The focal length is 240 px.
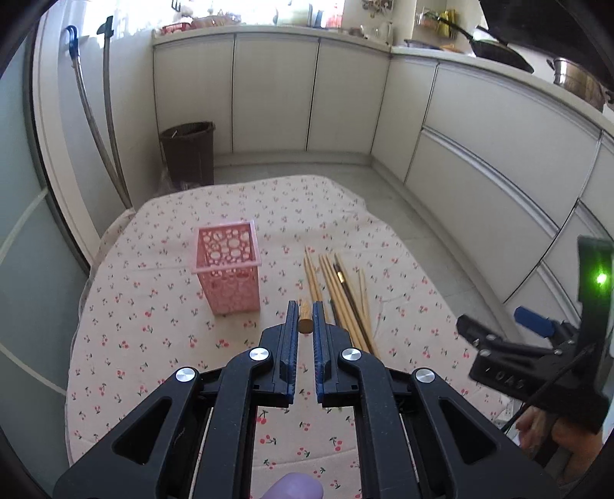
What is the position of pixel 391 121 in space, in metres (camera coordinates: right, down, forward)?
(0.443, -0.680, 1.054)

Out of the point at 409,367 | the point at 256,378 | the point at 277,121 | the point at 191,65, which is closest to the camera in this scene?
the point at 256,378

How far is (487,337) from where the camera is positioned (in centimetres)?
12.3

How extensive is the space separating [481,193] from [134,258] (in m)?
0.977

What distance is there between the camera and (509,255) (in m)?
0.547

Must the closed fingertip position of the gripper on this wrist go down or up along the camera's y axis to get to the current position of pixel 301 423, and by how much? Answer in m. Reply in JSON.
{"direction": "down", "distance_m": 0.155}

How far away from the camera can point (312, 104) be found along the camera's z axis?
1.040 metres

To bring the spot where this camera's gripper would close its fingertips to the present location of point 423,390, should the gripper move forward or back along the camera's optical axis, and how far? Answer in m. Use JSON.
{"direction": "back", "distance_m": 0.077}

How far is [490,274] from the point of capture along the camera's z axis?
2.069 feet

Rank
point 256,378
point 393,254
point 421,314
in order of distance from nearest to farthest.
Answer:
1. point 256,378
2. point 421,314
3. point 393,254

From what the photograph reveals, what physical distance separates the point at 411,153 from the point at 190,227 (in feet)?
3.250

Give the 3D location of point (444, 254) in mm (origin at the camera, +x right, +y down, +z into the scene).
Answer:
(559, 17, 853)

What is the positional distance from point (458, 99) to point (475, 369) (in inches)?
36.96

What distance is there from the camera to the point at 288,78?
91.7 centimetres

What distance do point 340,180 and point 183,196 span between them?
881mm

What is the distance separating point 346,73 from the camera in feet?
3.098

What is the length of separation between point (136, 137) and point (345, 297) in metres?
0.984

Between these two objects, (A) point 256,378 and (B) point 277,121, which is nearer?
(A) point 256,378

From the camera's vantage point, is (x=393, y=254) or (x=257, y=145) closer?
(x=393, y=254)

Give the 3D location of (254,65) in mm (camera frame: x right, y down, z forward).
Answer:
(-246, -858, 829)

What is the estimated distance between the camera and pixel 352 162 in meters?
1.356

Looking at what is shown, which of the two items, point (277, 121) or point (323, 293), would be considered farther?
point (277, 121)

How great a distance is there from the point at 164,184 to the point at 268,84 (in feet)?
2.187

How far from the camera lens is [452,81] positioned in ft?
1.976

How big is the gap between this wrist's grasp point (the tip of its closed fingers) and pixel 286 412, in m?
0.171

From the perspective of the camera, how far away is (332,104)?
106.0 centimetres

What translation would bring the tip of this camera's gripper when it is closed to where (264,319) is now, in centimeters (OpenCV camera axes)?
(-5.7, 5.8, 17.4)
